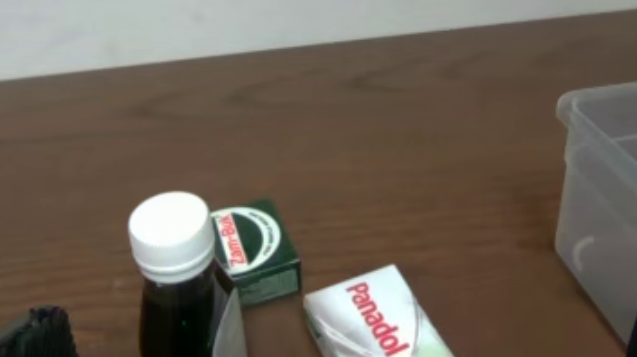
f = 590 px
**For the small green box at (258, 260) to reach the white cap at (172, 226), which depth direction relative to the camera is needed: farther or closer?**
closer

**Ignoring horizontal offset, is the bottle down or up from the white cap at (172, 226) in the frame?**
down

**Based on the photo, is the white cap at (172, 226) narrow enough to grip with fingers that open to 6.7 cm?**
yes

**If the bottle at (192, 338) had to go to where the small green box at (258, 260) is, what would the move be in the camera's left/right, up/down and forward/back directions? Roughly is fine.**
right 1 cm, up 1 cm and forward 9 cm

